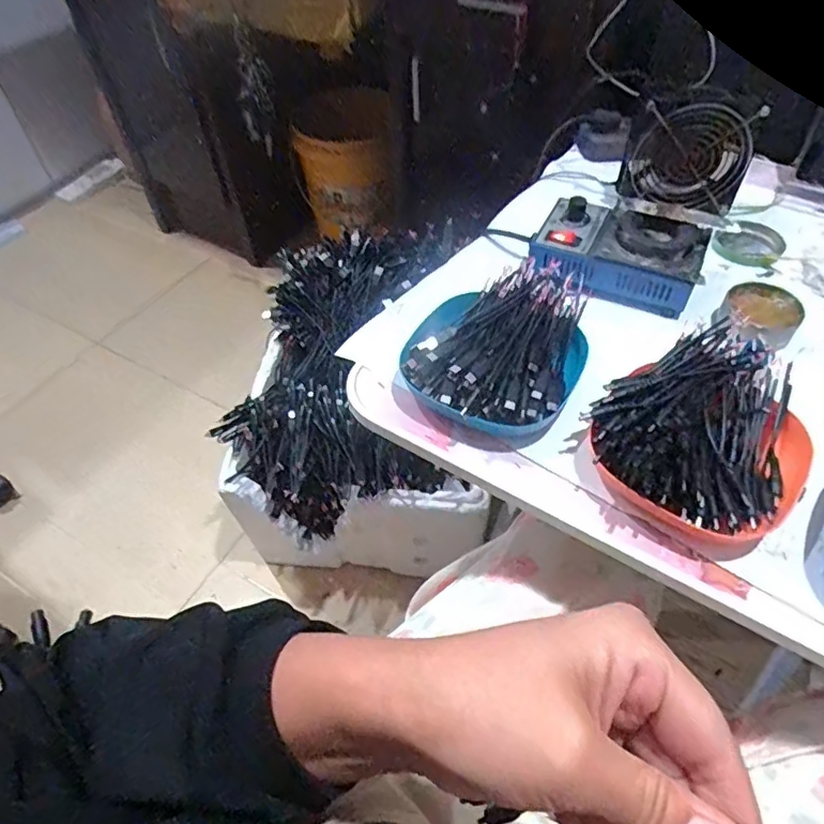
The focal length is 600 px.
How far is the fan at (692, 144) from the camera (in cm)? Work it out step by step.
Endpoints: (629, 130), (751, 162)
Physical size ≈ 13.1 cm
Size in pixels = √((751 − 629)² + (162 − 130)²) = 126 px
Depth = focal length × physical size ÷ size in pixels = 600 × 13.1 ÷ 126 = 62.4 cm
